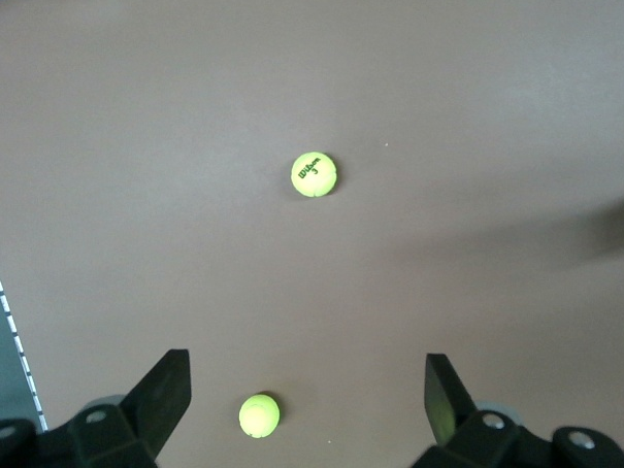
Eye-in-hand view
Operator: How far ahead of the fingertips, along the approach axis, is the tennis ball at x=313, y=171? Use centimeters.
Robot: 43.2 centimeters
